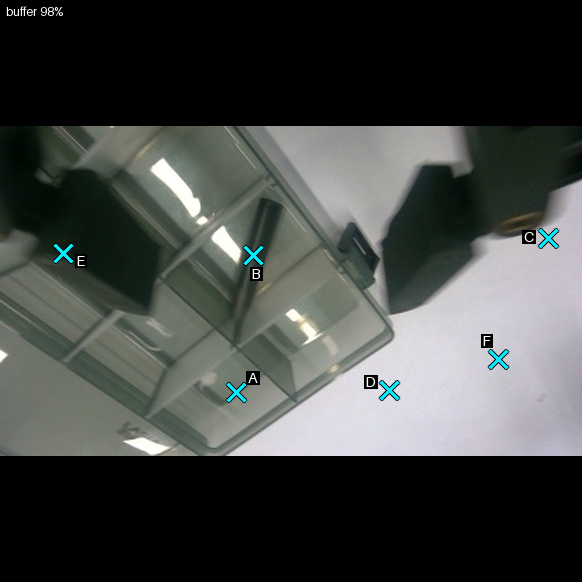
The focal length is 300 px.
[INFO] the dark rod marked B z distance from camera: 160 millimetres
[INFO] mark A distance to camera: 205 millimetres
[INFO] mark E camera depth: 66 millimetres
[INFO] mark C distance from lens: 186 millimetres
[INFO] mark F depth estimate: 221 millimetres
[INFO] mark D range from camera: 222 millimetres
